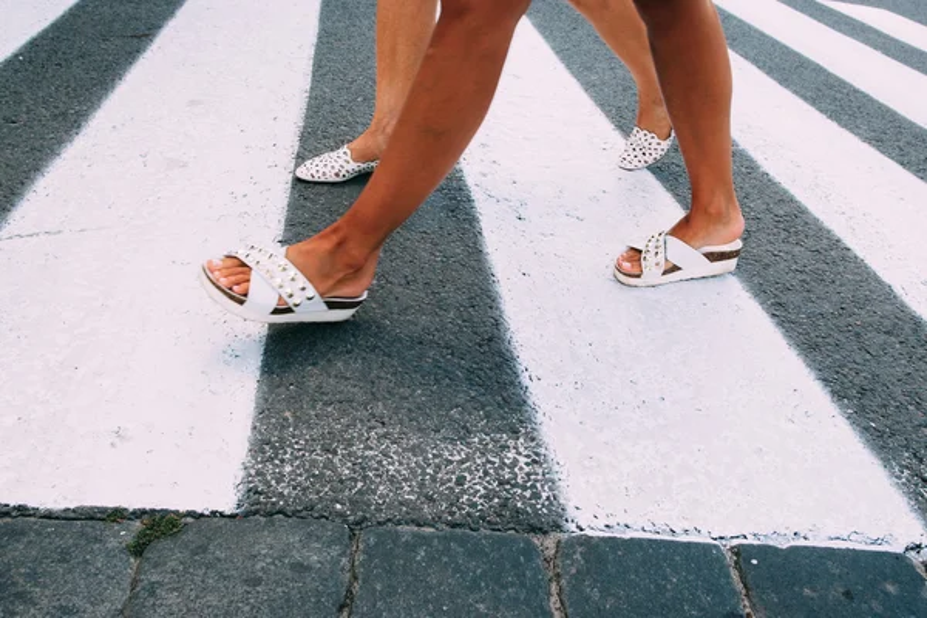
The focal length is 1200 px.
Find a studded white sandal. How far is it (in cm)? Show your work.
Pixel: (274, 289)
Opposite edges: (200, 274), (354, 311)
Apparent span = √((354 - 200)² + (311 - 274)²) = 158 px
Real span ≈ 23.7 cm
Depth = focal length · real span / apparent span = 1200 · 23.7 / 158 = 180.0 cm
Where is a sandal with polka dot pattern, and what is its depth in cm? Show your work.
Pixel: (334, 167)
Opposite edges: (295, 172), (377, 162)
Apparent span = √((377 - 295)² + (172 - 162)²) = 83 px
Real span ≈ 15.5 cm
Depth = focal length · real span / apparent span = 1200 · 15.5 / 83 = 224.1 cm
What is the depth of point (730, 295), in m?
2.02
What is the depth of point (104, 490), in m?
1.54
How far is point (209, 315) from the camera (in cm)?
184.3
